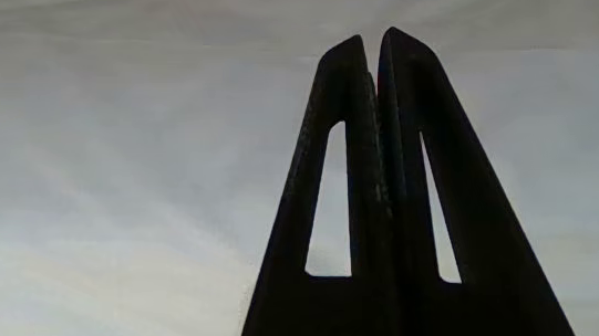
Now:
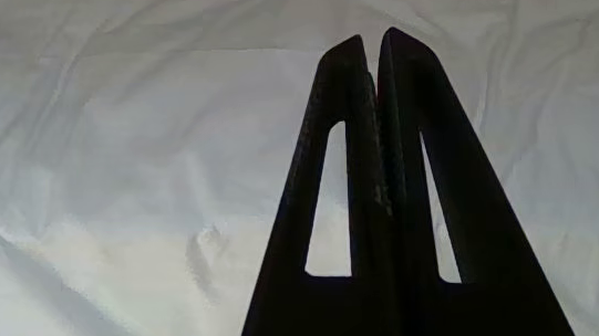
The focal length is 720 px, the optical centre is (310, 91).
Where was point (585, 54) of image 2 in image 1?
out of view
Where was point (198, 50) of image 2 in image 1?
[468, 49]
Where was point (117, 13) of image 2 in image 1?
[367, 11]
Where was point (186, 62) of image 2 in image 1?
[460, 62]
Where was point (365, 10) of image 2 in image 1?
out of view
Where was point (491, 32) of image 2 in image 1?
out of view
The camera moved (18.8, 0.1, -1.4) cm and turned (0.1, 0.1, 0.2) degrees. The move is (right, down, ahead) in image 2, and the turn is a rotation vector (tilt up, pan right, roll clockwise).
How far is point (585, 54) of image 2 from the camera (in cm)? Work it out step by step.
In image 1: out of view, so can't triangulate
Depth ≈ 50.7 cm
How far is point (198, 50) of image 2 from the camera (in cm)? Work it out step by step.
In image 1: (468, 49)
Lens distortion: small
Without the rotation = (468, 49) rotated by (-0.1, -0.1, -0.2) degrees = (467, 50)
Disparity in x = 467 - 198 = 269 px
Pixels from centre = 467 - 310 = 157 px
Depth = (focal length · move right - pixels from centre · move ahead) / disparity = (720 · 18.8 - 157 · (-1.4)) / 269 = (13536 - (-219.8)) / 269 = 13755.8 / 269 = 51.1 cm
